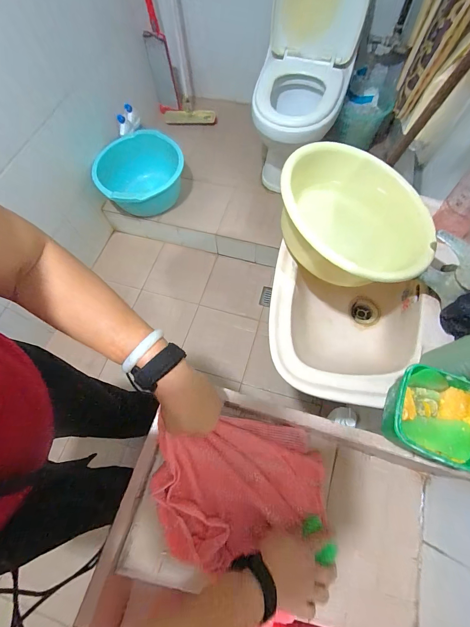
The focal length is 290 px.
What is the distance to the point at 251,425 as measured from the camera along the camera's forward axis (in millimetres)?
494

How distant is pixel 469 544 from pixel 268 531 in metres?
0.315

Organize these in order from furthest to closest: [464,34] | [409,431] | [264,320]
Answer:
1. [264,320]
2. [464,34]
3. [409,431]

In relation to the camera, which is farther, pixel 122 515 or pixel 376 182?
pixel 376 182

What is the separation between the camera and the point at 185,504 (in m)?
0.431

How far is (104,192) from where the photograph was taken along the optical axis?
1258 millimetres

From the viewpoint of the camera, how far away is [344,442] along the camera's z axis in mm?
541

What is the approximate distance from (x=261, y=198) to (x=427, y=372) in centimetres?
124.5

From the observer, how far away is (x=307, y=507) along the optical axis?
1.578 ft

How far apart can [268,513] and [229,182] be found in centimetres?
142.8

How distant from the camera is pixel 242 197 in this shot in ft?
4.826

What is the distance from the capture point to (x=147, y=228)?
1.469 meters

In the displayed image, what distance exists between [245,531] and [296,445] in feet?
0.509

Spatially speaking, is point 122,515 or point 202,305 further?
point 202,305

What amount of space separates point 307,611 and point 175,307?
1144 millimetres

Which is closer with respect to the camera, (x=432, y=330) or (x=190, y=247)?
(x=432, y=330)

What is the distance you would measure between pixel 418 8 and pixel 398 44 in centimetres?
17.3

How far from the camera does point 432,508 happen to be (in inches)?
20.33

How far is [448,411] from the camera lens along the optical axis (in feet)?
1.355

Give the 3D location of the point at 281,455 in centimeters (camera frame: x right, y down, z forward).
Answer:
(8.0, 24.4, 50.3)

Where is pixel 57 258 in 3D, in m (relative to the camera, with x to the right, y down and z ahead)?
(-0.187, -0.058, 0.309)

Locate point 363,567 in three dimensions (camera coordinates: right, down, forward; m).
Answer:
(0.218, 0.432, 0.496)

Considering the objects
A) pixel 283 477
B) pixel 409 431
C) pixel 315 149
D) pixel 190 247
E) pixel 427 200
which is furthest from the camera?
pixel 190 247
